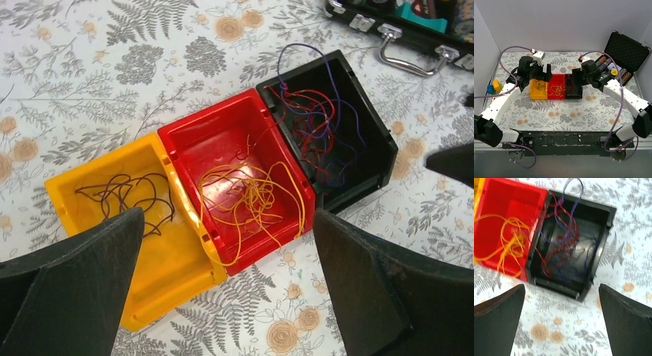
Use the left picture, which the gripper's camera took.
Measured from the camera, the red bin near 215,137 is 383 millimeters away.
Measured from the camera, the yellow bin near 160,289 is 329 millimeters away.
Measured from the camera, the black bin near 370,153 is 370 millimeters away.
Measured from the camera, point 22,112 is 363 millimeters away.
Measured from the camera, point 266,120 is 321 millimeters away.
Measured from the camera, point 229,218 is 372 millimeters away.
